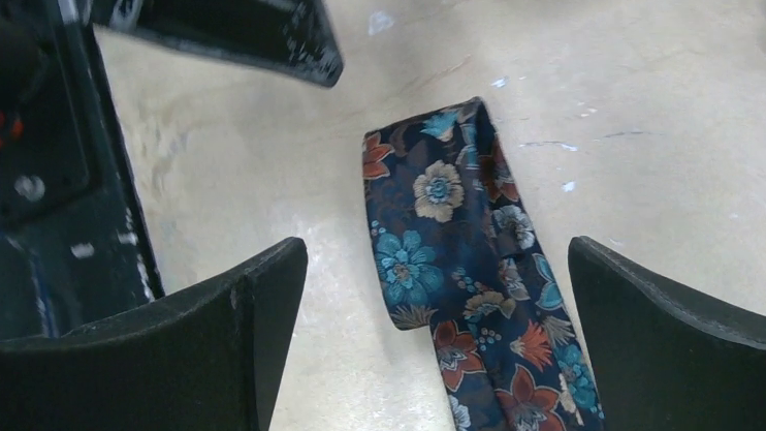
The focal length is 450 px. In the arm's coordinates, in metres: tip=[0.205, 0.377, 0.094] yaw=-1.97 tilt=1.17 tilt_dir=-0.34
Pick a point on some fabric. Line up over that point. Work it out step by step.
Fabric: at (464, 269)
Where the gripper would land: (448, 258)
Gap right in the picture ≈ 0.007 m
Gap up in the picture ≈ -0.004 m
Picture right, in the arm's axes = (cos(yaw), sin(yaw)) = (cos(-1.97), sin(-1.97)) = (-0.389, -0.921)
Picture up, in the arm's axes = (-sin(yaw), cos(yaw)) = (0.921, -0.389)
Move = gap right × picture right + gap up × picture up = 0.007 × (-0.389, -0.921) + (-0.004) × (0.921, -0.389) = (-0.006, -0.005) m
Target = tip + move = (0.205, 0.377) + (-0.006, -0.005) = (0.199, 0.372) m
Length of the move = √((-0.006)² + (-0.005)²) = 0.008 m
Lined up before moving (within 0.02 m)? 0.008 < 0.02, so yes
